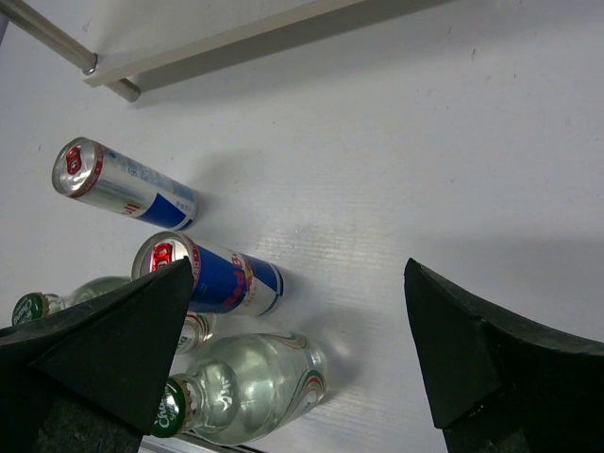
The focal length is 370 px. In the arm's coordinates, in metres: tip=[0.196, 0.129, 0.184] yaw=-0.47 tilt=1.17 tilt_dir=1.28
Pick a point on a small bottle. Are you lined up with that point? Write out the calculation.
Small bottle: pixel (246, 384)
Going straight down, the gripper lands at: (392, 297)
Offset right in the image ≈ -0.058 m
Offset up in the image ≈ -0.054 m
Image right, in the arm's axes = (cos(yaw), sin(yaw)) = (cos(-0.47), sin(-0.47)) = (0.892, -0.453)
Image up, in the arm's axes = (-sin(yaw), cos(yaw)) = (0.453, 0.892)
Move = offset right * image right + offset up * image up = -0.058 * (0.892, -0.453) + (-0.054) * (0.453, 0.892) = (-0.076, -0.022) m
New position = tip + move = (0.196, 0.129) + (-0.076, -0.022) = (0.120, 0.107) m
Length of the move = sqrt((-0.076)^2 + (-0.022)^2) = 0.079 m
Lined up (within 0.02 m)? 0.079 >= 0.02, so no
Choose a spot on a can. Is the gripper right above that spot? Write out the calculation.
Can: pixel (95, 175)
Going straight down, the gripper lands at: (392, 297)
Offset right in the image ≈ -0.206 m
Offset up in the image ≈ 0.094 m
Image right, in the arm's axes = (cos(yaw), sin(yaw)) = (cos(-0.47), sin(-0.47)) = (0.892, -0.453)
Image up, in the arm's axes = (-sin(yaw), cos(yaw)) = (0.453, 0.892)
Move = offset right * image right + offset up * image up = -0.206 * (0.892, -0.453) + 0.094 * (0.453, 0.892) = (-0.141, 0.177) m
New position = tip + move = (0.196, 0.129) + (-0.141, 0.177) = (0.055, 0.306) m
Length of the move = sqrt((-0.141)^2 + 0.177^2) = 0.226 m
Lined up (within 0.02 m)? 0.226 >= 0.02, so no
